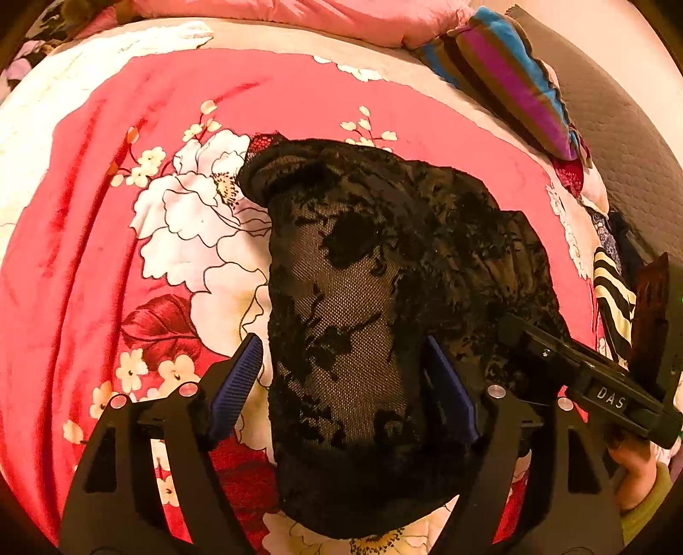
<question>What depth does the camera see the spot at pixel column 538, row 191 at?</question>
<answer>The spot at pixel column 538, row 191 sits 15.2in from the camera.</answer>
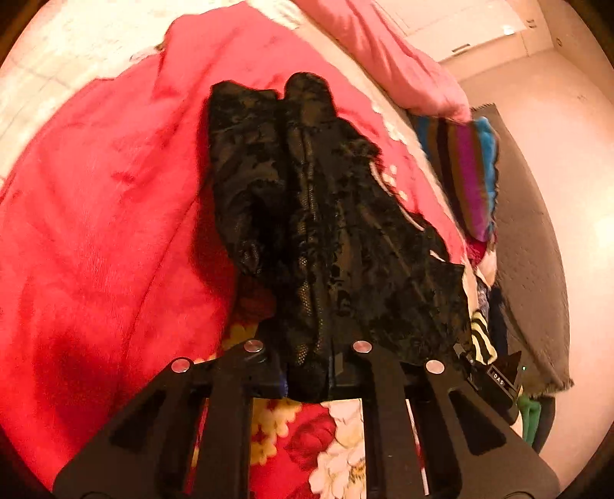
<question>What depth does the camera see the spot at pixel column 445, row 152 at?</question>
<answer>The spot at pixel column 445, row 152 sits 24.9in from the camera.</answer>
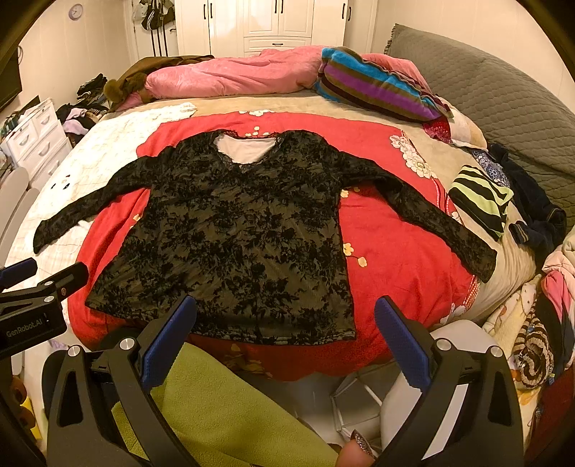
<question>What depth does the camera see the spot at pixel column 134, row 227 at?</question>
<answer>The spot at pixel column 134, row 227 sits 13.4in from the camera.</answer>
